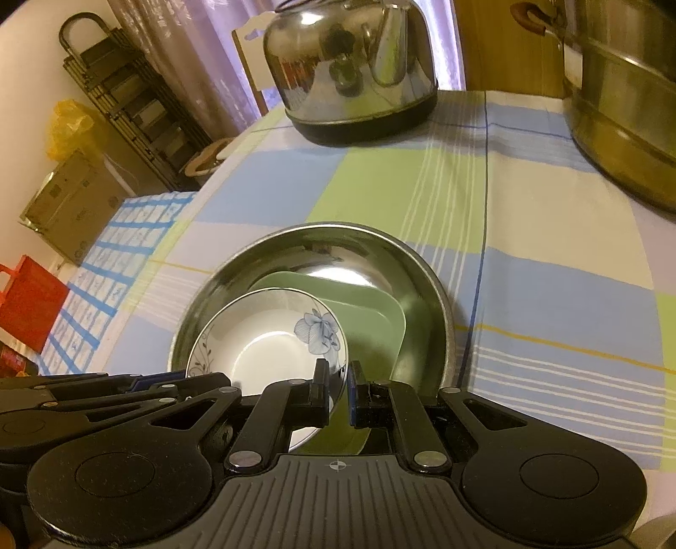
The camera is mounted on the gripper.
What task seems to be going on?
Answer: Moving dishware into or out of a metal bowl
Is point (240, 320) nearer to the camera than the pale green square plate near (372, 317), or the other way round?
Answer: point (240, 320)
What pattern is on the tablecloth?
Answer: The tablecloth has a plaid pattern of blue, green and cream blocks with thin stripes.
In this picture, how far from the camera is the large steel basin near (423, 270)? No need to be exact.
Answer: 8 inches
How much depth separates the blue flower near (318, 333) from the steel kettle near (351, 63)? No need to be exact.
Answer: 5 inches
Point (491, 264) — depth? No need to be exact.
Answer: 9 inches
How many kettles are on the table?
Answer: There is one kettle on the table.
